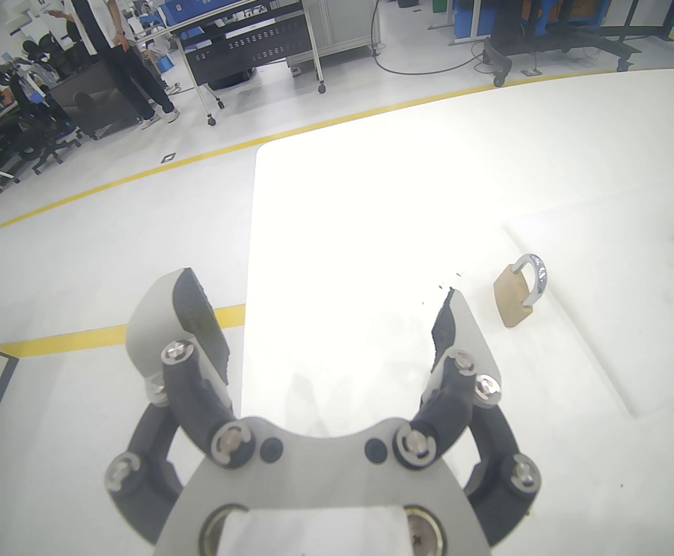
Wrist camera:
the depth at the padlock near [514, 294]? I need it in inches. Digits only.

7.8

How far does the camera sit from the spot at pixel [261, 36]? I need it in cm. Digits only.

199.2

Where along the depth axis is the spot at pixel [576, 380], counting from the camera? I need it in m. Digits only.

0.183

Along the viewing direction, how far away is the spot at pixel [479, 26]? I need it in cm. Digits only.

214.5

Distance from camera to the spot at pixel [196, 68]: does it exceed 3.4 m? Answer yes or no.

no

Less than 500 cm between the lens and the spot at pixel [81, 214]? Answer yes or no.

yes

